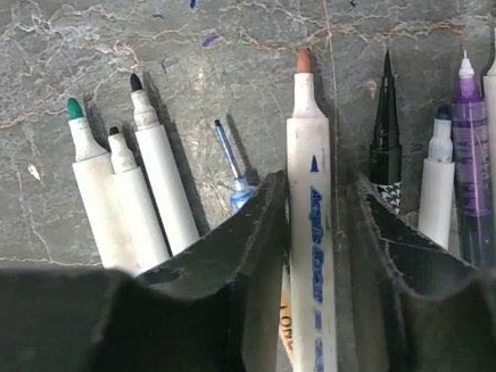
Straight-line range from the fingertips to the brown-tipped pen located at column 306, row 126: 18 millimeters.
